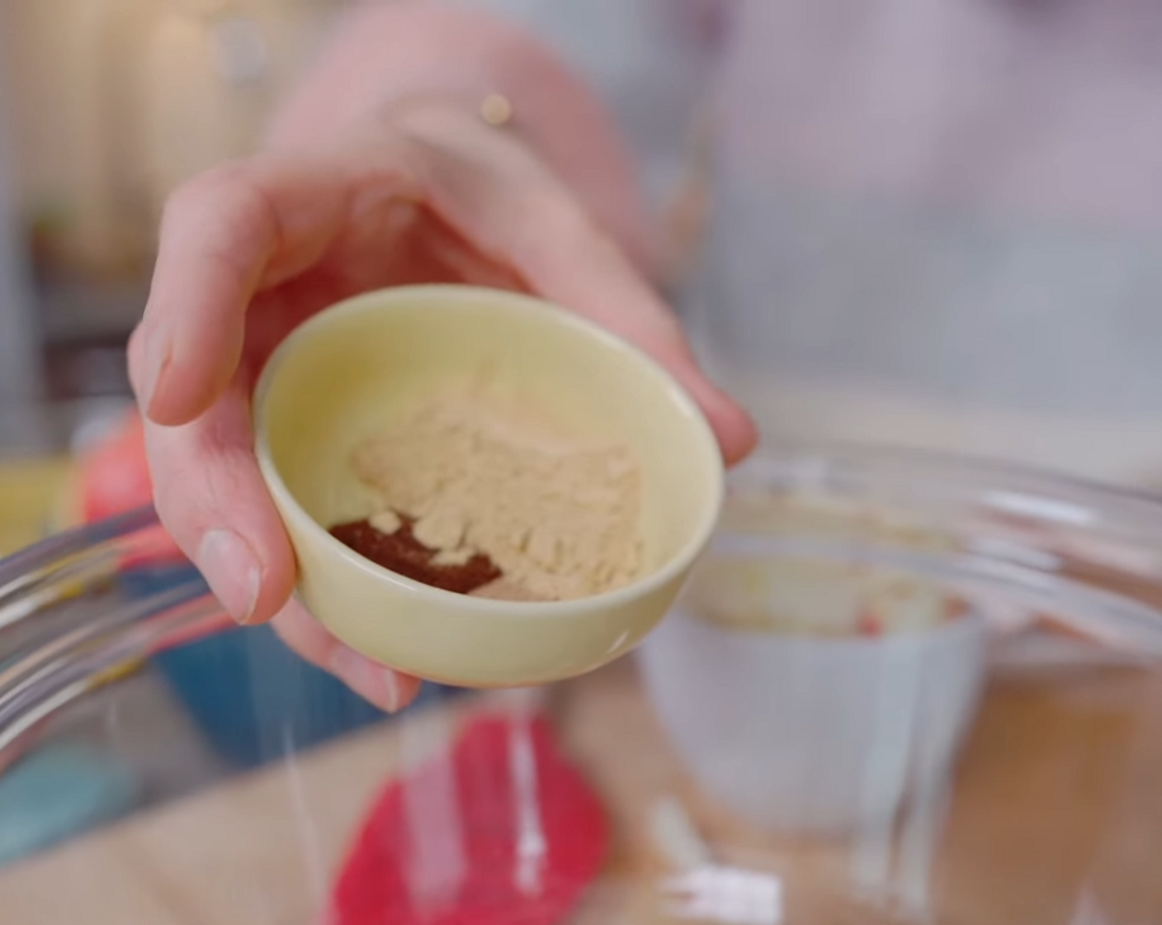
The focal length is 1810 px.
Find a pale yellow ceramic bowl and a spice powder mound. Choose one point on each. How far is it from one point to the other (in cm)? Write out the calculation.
Pale yellow ceramic bowl: pixel (516, 363), depth ≈ 32.5 cm
Spice powder mound: pixel (498, 505), depth ≈ 30.3 cm
Difference in the image plane ≈ 2.5 cm
Depth difference = 32.5 - 30.3 = 2.2 cm
Distance = √(difference in the image plane² + depth difference²) = √(2.5² + 2.2²) = 3.3 cm
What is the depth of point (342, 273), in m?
0.335
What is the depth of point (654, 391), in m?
0.316
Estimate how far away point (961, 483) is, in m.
0.398
